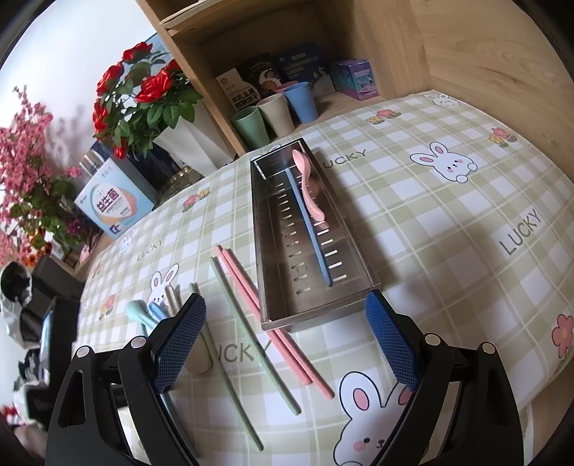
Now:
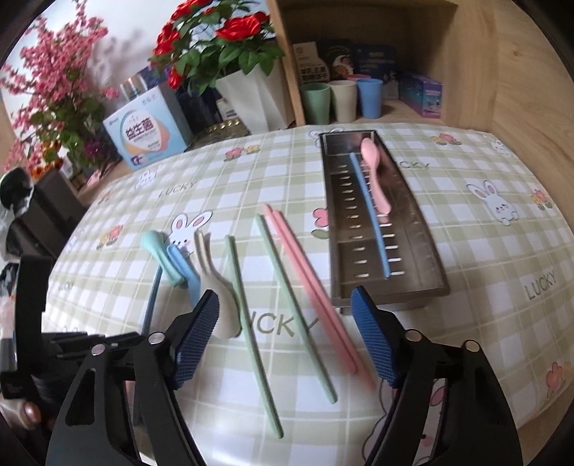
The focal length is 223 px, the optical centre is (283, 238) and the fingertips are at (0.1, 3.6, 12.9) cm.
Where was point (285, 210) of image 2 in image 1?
[233, 247]
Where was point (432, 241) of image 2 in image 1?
[368, 235]
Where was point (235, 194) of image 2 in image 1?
[194, 242]
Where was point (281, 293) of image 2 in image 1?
[238, 324]
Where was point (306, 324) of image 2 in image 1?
[262, 347]
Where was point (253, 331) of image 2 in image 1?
[221, 362]
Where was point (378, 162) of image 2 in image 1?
[309, 169]
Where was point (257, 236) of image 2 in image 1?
[213, 278]
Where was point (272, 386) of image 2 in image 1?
[244, 406]
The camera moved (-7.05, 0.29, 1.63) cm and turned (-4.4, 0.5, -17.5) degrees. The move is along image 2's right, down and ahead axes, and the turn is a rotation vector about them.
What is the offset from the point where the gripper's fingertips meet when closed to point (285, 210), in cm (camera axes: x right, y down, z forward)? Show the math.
Same point in image 1: (233, 247)
Lens distortion: small
Without the rotation = (233, 247) rotated by (4.4, -0.5, 17.5) degrees = (233, 214)
Shift in x = 233 - 285 = -52 px
Pixels from centre = 233 - 283 = -50 px
Depth = (focal length * move right - pixels from centre * move ahead) / shift = (223 * (-7.05) - (-50) * 1.63) / (-52) = (-1572.15 - (-81.5)) / (-52) = -1490.65 / (-52) = 28.7 cm
Right of the camera = (x - centre x) * depth / focal length = (285 - 283) * 28.7 / 223 = 0.3 cm
Down from the camera = (y - centre y) * depth / focal length = (210 - 238) * 28.7 / 223 = -3.6 cm
From the fingertips = (right, down, depth) - fingertips = (0.3, -3.6, 28.7) - (0.1, 3.6, 12.9) = (0.2, -7.2, 15.8) cm
Between the fingers? no
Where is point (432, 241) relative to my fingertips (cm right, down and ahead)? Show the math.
Same point in image 1: (368, 235)
Lens distortion: too large to triangulate
Depth ~ 16.2 cm
Right of the camera ~ 13.0 cm
Down from the camera ~ 0.3 cm
From the fingertips = (right, down, depth) - fingertips = (13.0, 0.3, 16.2) - (0.1, 3.6, 12.9) = (12.9, -3.3, 3.3) cm
Between the fingers? no
